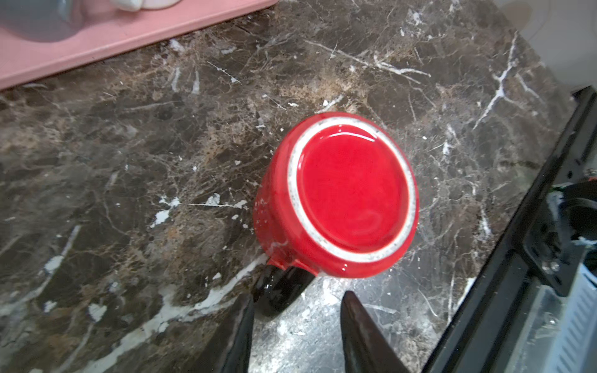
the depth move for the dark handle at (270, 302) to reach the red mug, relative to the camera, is closer
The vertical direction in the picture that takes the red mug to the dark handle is down.
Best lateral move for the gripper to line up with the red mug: right.
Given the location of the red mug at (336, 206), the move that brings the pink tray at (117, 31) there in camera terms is 17.3 centimeters to the right, 13.3 centimeters down and 7.8 centimeters back.
